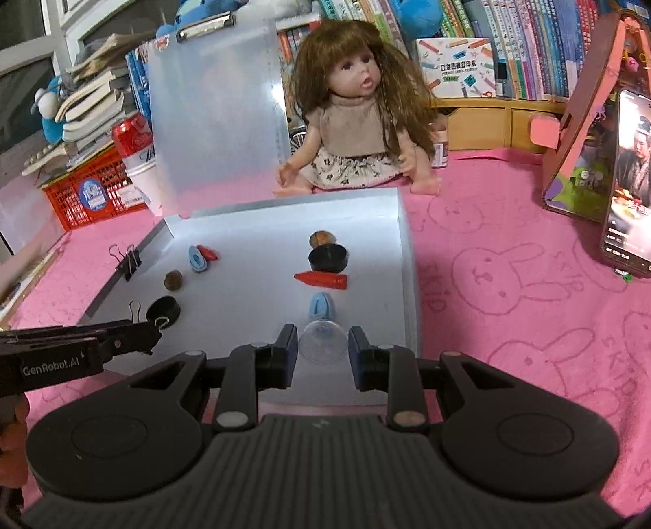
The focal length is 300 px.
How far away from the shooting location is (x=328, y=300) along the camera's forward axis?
0.24 metres

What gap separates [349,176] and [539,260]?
26.6 cm

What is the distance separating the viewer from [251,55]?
1.217 feet

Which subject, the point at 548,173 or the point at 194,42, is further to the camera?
the point at 194,42

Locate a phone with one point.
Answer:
(630, 183)

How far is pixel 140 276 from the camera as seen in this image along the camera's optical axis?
0.32 meters

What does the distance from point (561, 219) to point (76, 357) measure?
0.43 metres

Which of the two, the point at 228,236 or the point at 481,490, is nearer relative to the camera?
the point at 481,490

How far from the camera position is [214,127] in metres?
0.41

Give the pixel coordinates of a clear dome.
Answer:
(323,340)

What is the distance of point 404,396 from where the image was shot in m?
0.07

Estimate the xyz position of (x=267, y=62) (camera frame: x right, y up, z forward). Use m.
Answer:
(-0.081, 0.291, 0.373)

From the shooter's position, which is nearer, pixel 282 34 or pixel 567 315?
pixel 567 315

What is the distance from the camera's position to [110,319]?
26.1 centimetres

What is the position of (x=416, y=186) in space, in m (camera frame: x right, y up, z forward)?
(0.111, 0.087, 0.343)

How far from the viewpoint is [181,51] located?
36.6 cm

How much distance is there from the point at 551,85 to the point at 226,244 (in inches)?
22.81

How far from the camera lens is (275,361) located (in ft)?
0.32

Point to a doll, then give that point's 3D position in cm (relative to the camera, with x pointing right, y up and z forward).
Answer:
[358, 117], at (4.5, 17.9, 35.1)

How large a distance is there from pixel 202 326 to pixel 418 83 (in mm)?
375

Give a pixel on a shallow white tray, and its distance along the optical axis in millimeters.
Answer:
(252, 208), 340 millimeters
